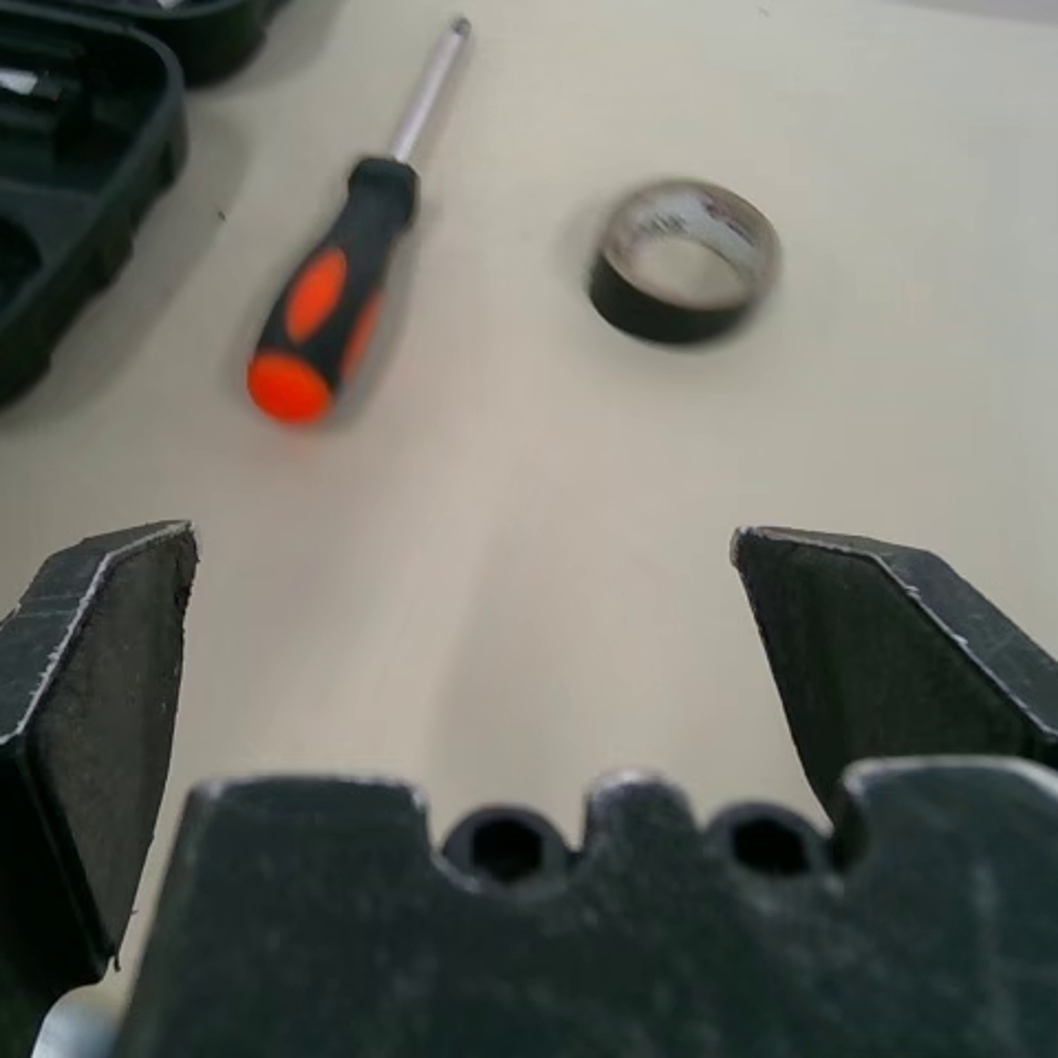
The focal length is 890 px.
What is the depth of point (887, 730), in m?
0.07
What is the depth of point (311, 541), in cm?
21.4
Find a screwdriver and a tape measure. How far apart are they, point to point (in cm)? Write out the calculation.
Screwdriver: at (311, 351), depth: about 21.2 cm
Tape measure: at (649, 298), depth: about 24.1 cm
Difference across the image: about 9.1 cm
Depth difference = 24.1 - 21.2 = 2.9 cm
Distance = sqrt(difference across the image^2 + depth difference^2) = sqrt(9.1^2 + 2.9^2) = 9.6 cm
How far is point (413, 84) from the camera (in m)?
0.30
